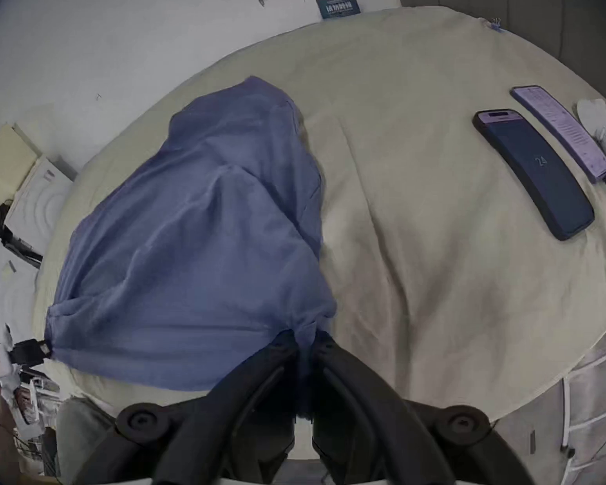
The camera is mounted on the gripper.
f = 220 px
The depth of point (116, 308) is 16 cm.
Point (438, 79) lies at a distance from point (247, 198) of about 27 cm.
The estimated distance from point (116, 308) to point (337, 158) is 26 cm.
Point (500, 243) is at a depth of 11 cm.
